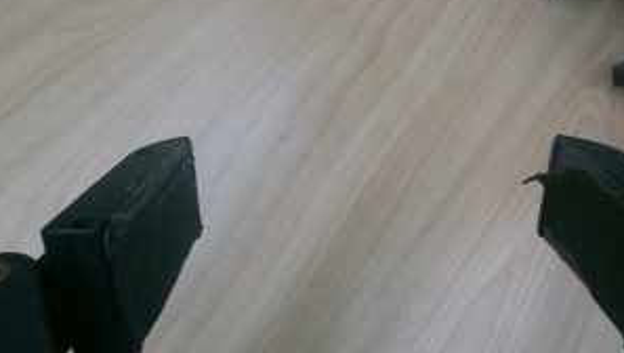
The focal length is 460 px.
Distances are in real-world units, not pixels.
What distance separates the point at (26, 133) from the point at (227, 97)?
8.5cm or so.

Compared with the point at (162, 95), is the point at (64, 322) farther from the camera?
no

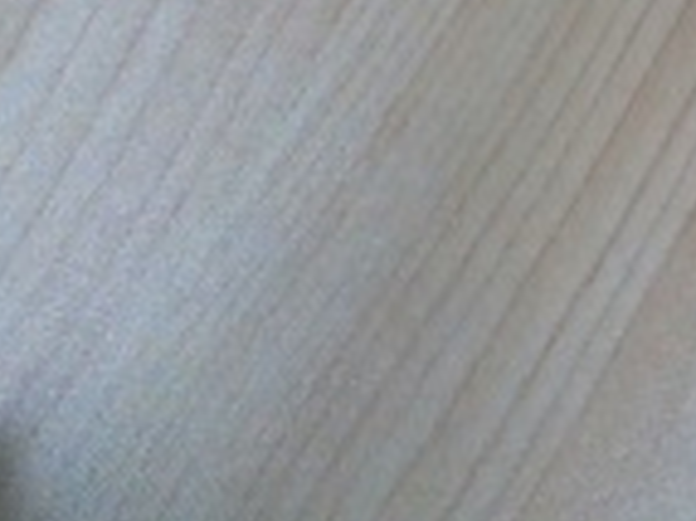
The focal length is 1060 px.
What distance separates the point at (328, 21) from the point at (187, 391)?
4.6cm or so.

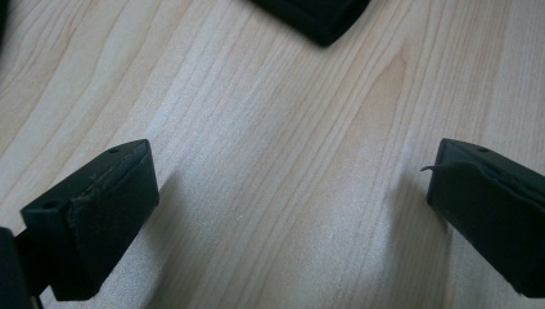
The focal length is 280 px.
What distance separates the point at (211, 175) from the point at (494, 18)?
14.6cm or so.

